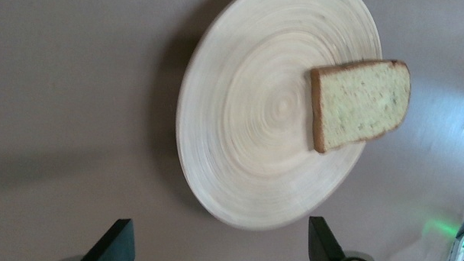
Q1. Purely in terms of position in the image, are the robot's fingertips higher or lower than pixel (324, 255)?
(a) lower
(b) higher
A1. b

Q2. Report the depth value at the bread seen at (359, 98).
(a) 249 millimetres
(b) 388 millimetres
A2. b

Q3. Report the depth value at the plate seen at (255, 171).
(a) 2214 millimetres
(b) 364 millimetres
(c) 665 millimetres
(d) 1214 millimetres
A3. b

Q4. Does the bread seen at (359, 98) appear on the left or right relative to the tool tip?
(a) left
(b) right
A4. b

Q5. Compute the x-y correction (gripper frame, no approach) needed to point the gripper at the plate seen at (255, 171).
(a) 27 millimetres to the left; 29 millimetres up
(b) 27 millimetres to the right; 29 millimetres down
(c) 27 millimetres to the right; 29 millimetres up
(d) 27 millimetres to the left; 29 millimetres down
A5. b

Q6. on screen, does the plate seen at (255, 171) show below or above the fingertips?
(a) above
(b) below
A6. a

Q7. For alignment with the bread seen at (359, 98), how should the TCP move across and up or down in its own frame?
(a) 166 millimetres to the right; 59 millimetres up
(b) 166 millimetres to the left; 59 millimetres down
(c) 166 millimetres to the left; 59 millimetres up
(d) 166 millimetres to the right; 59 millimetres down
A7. a

